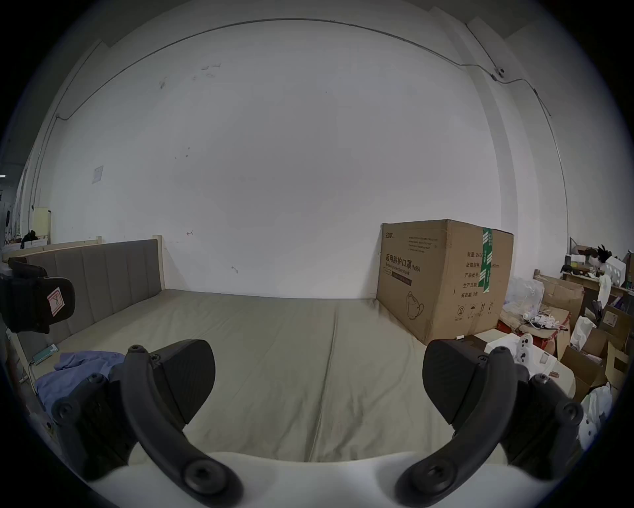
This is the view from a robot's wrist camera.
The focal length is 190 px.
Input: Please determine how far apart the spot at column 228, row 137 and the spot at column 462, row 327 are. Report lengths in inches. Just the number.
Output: 66.5
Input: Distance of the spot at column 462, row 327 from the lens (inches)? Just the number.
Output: 24.3
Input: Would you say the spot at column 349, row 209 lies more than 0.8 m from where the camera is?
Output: Yes
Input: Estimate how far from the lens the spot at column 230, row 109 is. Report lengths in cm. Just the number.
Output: 97.2
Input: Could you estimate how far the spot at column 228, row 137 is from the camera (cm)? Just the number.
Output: 100.3
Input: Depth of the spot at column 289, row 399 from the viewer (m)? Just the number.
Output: 0.374
